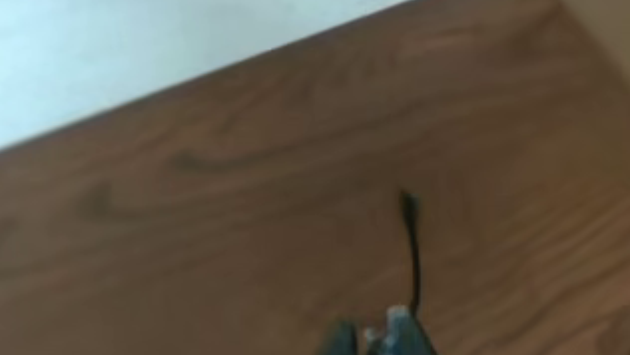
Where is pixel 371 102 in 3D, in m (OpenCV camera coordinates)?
(0.050, -0.065, 0.559)

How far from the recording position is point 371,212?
51.0 centimetres

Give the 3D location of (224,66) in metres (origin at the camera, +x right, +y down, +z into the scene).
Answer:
(-0.079, -0.098, 0.573)

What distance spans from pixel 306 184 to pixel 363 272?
8.6cm

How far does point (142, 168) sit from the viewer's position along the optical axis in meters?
0.53

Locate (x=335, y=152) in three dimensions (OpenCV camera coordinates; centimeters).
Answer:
(1.8, -2.1, 53.6)

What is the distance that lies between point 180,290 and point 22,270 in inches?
4.61

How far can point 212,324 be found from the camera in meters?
0.47

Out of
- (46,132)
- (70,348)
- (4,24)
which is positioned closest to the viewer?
(4,24)

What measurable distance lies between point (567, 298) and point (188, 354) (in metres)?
0.28

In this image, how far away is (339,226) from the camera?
0.50 m

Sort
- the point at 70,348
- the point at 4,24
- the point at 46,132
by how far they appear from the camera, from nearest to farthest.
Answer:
1. the point at 4,24
2. the point at 70,348
3. the point at 46,132

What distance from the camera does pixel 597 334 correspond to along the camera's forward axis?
0.46 metres

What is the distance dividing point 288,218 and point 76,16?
8.25 inches

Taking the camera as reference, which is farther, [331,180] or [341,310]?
[331,180]

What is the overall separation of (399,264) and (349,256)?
0.04 m

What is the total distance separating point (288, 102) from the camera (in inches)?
22.02

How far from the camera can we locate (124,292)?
18.96 inches

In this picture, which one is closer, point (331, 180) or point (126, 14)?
point (126, 14)

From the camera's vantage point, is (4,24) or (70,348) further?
(70,348)

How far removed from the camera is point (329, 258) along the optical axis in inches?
19.37

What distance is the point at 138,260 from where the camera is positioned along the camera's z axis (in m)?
0.49

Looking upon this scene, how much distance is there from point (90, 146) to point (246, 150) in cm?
12.6
